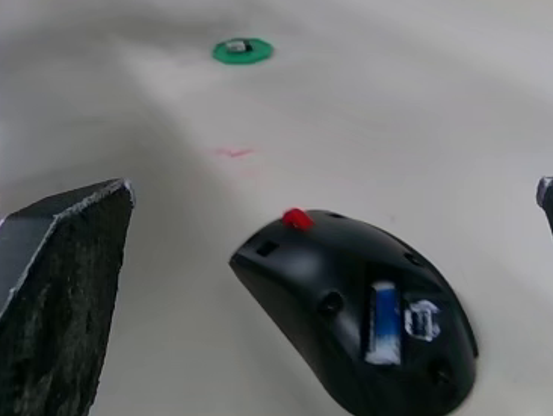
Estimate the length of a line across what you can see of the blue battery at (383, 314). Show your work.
Physical span ≈ 3.0 cm
Endpoints: (383, 280), (383, 365)
Span in the image = 365 − 280 = 85 px
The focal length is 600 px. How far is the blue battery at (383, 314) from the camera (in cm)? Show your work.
Distance = focal length × physical span ÷ span in the image = 600 × 3.0 ÷ 85 = 21.2 cm
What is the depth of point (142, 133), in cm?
37.4
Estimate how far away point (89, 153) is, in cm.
35.7
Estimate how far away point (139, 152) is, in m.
0.356
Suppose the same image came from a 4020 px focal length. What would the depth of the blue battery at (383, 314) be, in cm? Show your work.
Distance = focal length × physical span ÷ span in the image = 4020 × 3.0 ÷ 85 = 141.9 cm
